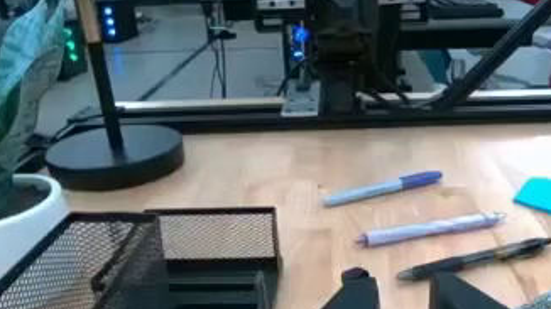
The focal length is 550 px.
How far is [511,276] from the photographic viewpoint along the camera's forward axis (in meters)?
0.395

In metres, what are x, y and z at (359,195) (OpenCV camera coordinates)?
(0.085, 0.041, 0.542)

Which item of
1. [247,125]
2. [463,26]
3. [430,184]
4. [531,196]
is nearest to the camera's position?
[531,196]

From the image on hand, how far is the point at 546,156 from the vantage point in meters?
0.610

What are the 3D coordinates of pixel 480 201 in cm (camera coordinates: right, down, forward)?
(20.2, 4.6, 51.7)

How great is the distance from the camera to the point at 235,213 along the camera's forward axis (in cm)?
43.5

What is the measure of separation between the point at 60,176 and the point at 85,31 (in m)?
0.159

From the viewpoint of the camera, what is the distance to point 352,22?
0.534 metres

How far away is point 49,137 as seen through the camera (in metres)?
0.724

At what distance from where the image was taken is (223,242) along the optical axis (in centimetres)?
44.8

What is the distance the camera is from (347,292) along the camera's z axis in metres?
0.092

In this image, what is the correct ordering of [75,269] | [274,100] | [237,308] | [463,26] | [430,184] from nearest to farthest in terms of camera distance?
[75,269], [237,308], [430,184], [274,100], [463,26]

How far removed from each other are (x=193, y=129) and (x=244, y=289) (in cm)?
40.4

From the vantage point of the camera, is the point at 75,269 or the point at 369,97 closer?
the point at 75,269

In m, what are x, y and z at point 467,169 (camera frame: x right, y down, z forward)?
(0.215, 0.017, 0.592)

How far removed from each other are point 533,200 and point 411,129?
0.259 m

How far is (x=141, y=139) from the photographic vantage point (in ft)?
2.270

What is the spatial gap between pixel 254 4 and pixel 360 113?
0.247 metres

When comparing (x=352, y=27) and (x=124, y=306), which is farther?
(x=352, y=27)

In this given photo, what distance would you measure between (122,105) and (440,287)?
0.838 meters

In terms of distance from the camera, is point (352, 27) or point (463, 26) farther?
point (463, 26)

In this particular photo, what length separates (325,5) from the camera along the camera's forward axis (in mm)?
547

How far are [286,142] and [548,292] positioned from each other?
421 millimetres
